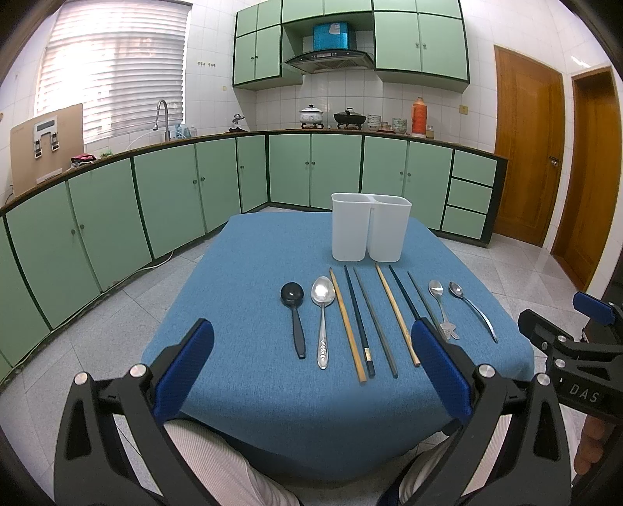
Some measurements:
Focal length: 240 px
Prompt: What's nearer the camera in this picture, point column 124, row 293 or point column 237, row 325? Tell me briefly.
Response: Point column 237, row 325 is the nearer one.

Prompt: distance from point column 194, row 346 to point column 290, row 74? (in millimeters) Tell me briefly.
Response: Straight line: 2689mm.

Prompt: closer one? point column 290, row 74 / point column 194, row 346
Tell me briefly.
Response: Looks like point column 194, row 346.

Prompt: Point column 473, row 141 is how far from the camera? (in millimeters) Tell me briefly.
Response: Approximately 1753mm.

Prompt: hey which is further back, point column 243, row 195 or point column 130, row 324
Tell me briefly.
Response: I think point column 243, row 195.

